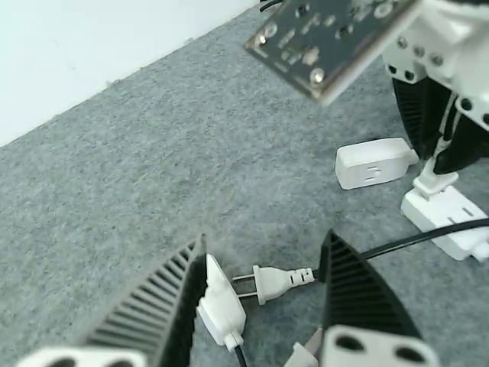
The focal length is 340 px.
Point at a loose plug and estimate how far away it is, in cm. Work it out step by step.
Location: (278, 281)
Endpoints: (267, 267), (280, 295)
Span in pixels = √((280 − 267)² + (295 − 267)²) = 31 px
Real span ≈ 1.9 cm
Distance = focal length × real span ÷ span in pixels = 340 × 1.9 ÷ 31 = 20.8 cm
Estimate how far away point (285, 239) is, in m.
0.25
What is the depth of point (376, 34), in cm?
9.0
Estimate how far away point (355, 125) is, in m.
0.30
